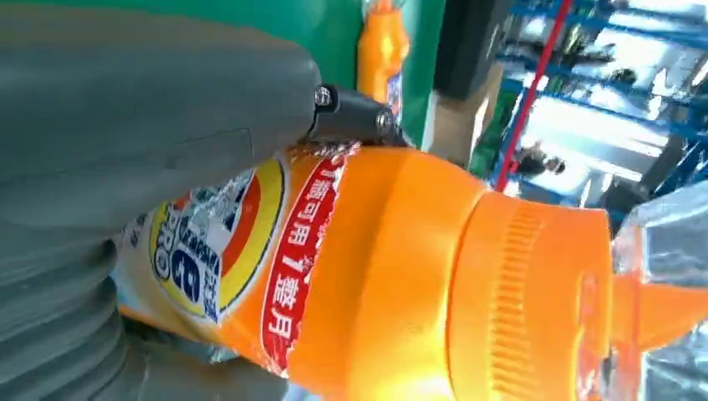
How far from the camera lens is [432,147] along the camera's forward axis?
108.0 centimetres

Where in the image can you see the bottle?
[402, 276]
